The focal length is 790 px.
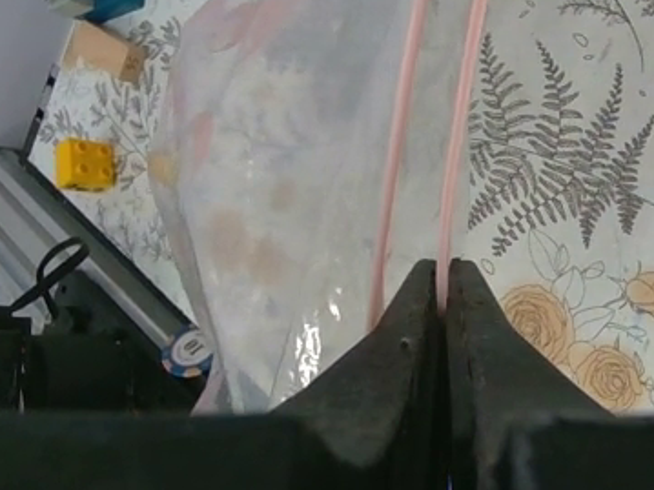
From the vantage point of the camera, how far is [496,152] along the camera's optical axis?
0.36 meters

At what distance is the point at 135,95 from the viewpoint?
0.57m

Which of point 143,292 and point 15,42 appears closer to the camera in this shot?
point 143,292

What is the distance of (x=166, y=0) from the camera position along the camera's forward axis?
557 mm

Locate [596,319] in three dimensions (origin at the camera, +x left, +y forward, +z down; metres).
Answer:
(-0.111, 0.316, 0.031)

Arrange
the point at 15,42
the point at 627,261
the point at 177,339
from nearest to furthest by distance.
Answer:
the point at 627,261 < the point at 177,339 < the point at 15,42

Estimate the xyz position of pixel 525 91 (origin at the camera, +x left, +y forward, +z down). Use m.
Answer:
(-0.091, 0.347, -0.070)

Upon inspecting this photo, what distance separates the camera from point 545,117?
339mm

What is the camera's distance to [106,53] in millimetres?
579

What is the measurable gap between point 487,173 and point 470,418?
0.955ft

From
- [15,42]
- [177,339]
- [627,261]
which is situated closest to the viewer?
[627,261]

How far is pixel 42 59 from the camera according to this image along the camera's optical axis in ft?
2.41

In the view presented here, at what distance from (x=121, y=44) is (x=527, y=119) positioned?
0.33 metres

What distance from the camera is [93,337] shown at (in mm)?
504

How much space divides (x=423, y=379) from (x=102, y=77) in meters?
0.56

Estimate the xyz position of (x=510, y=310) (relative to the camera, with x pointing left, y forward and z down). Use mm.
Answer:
(-82, 345, 29)

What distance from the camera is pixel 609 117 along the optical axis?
317 mm

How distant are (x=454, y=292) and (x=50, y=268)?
547mm

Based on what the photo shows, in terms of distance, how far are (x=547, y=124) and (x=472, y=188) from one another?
0.05 meters

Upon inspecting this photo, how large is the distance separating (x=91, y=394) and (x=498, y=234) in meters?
0.27

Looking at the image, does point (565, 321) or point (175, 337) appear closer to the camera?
point (565, 321)

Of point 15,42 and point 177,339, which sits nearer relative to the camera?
point 177,339

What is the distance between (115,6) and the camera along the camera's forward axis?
1.905ft
